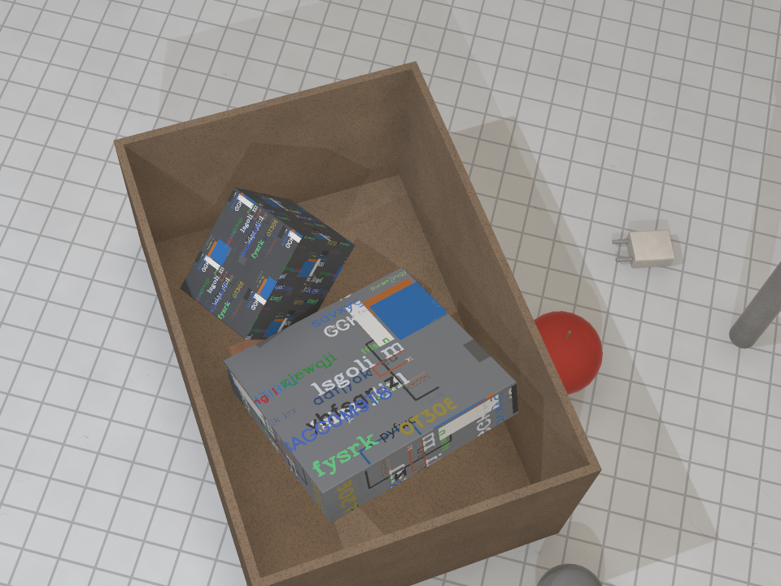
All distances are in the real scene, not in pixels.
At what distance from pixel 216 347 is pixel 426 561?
0.28m

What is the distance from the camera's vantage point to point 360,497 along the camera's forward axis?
2.827 feet

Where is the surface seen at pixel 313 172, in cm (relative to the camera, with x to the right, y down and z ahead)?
(-7.0, -11.1, 109.8)

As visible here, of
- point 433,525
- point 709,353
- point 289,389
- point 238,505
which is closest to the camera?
point 433,525

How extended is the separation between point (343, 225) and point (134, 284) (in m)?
0.20

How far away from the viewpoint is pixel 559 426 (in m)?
0.90

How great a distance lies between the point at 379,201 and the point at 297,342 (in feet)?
0.81

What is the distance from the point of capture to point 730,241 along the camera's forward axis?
1.15 metres

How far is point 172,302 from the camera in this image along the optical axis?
900 millimetres

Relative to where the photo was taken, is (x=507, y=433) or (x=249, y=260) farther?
(x=507, y=433)

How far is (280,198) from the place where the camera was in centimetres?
98.3

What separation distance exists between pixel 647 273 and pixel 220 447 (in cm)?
42.9

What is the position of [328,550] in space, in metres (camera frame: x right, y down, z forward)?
(-0.051, 0.213, 0.991)

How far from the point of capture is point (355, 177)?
1.13m

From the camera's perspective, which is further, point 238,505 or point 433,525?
point 238,505

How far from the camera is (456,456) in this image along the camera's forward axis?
3.392 feet

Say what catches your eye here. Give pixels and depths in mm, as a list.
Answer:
- box (265,264): 913 mm

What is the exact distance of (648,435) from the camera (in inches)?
41.56
